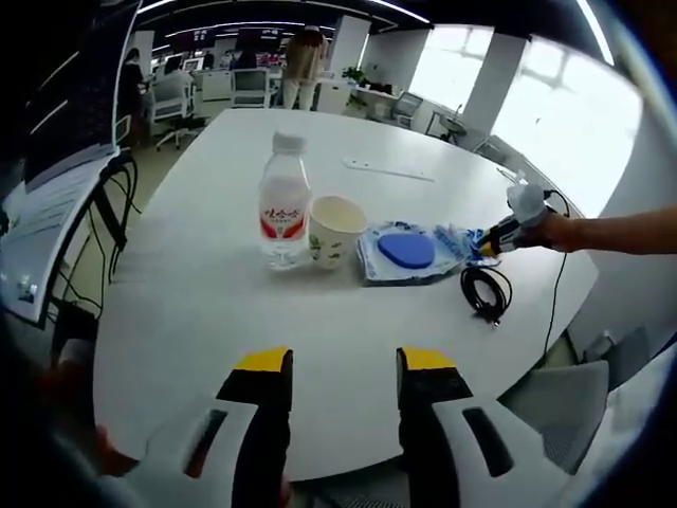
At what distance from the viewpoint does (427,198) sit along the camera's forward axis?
53.3cm

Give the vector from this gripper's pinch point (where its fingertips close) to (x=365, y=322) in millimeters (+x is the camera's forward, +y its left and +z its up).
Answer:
(141, -28, -35)

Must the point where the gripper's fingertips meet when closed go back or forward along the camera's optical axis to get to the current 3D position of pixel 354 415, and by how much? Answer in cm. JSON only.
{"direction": "forward", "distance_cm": 6.1}

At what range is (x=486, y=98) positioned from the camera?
2005 mm

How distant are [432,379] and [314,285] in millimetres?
222

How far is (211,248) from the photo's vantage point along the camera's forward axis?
0.922 ft

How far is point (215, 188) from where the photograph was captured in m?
0.370

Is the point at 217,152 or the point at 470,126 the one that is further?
the point at 470,126

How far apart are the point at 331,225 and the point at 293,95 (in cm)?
271.0

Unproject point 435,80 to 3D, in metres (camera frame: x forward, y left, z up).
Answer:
(2.885, -1.616, 3.075)

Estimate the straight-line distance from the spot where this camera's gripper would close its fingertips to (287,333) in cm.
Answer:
13.0

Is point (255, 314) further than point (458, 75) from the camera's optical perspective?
No

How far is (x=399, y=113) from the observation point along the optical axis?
2676 mm

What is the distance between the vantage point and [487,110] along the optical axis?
2.062 m

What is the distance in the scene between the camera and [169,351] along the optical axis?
173mm

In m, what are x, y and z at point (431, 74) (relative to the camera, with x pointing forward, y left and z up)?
(2.920, -1.586, 3.282)

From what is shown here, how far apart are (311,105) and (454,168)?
8.627 feet

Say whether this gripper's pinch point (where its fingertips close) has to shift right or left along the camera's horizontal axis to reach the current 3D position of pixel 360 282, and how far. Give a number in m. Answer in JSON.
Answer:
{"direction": "right", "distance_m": 0.023}

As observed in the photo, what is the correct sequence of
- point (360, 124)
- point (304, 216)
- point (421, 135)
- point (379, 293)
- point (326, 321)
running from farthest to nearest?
point (421, 135)
point (360, 124)
point (379, 293)
point (326, 321)
point (304, 216)

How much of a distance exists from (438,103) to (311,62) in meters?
2.321

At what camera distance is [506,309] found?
320mm

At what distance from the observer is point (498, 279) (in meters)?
0.386

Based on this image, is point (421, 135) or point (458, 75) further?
point (458, 75)

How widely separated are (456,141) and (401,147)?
2.421 m

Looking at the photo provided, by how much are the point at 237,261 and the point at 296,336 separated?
13.0cm

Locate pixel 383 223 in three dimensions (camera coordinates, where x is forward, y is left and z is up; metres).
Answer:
(0.398, -0.069, 0.052)

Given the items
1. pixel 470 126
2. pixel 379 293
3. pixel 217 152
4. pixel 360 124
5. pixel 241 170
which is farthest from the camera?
pixel 470 126
